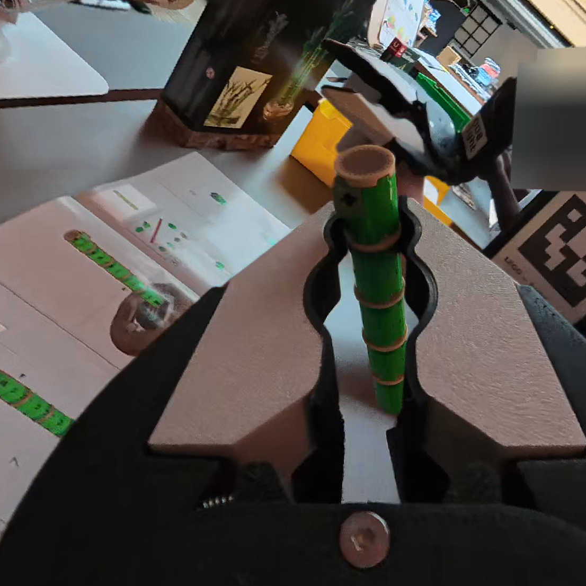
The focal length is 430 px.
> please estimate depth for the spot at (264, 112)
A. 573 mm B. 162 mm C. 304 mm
A
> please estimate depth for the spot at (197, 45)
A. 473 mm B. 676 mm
A
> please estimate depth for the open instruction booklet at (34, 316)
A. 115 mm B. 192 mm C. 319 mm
C
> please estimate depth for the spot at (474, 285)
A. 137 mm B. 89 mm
B
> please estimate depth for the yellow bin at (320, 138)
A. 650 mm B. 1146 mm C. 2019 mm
A
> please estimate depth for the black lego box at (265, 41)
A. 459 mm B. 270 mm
A
